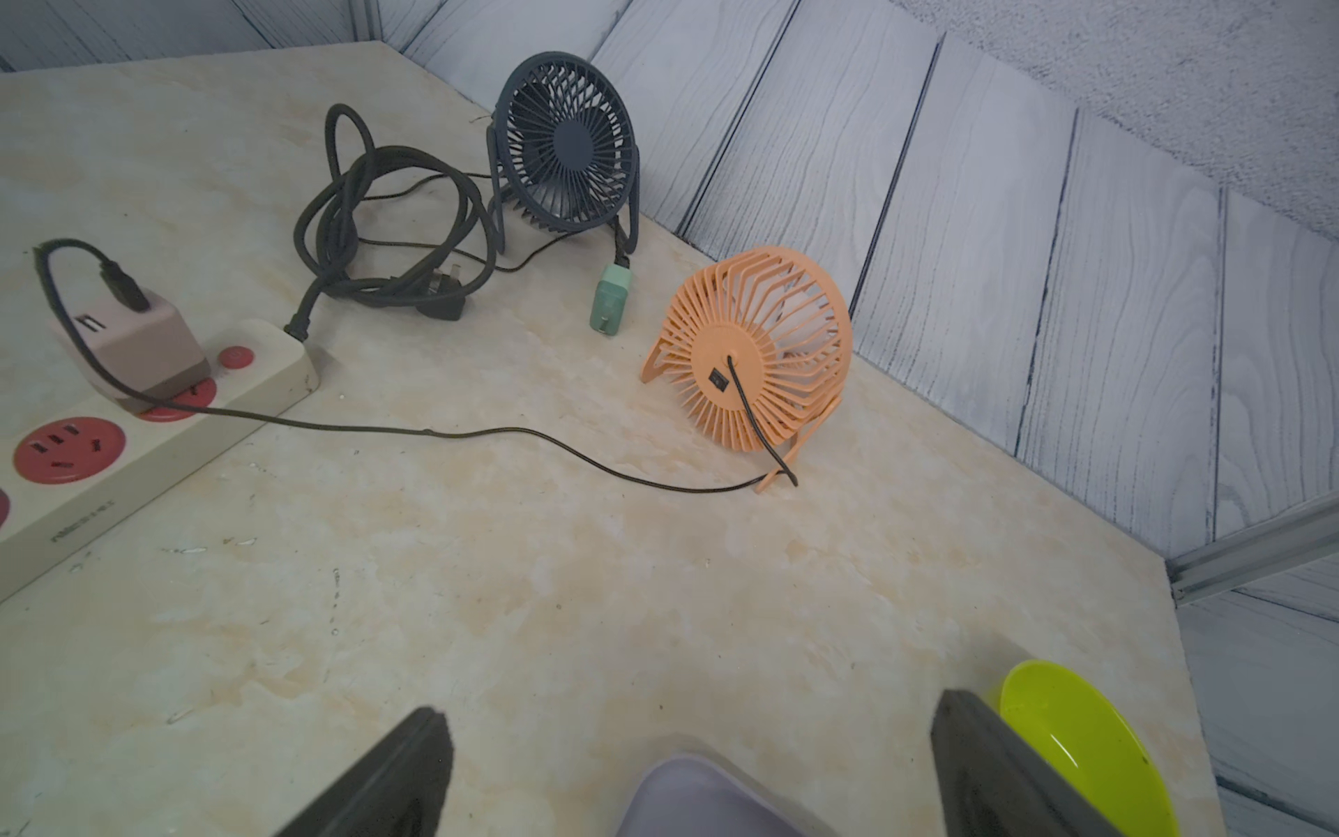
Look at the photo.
Which side of the pink adapter at (x=131, y=340), left or right in the camera view, faces away from the orange desk fan at (x=759, y=348)?
A: right B: left
B
If the pink adapter at (x=131, y=340) were slid straight up to the top edge of the photo, would it still be in the left half?
A: no B: yes
B
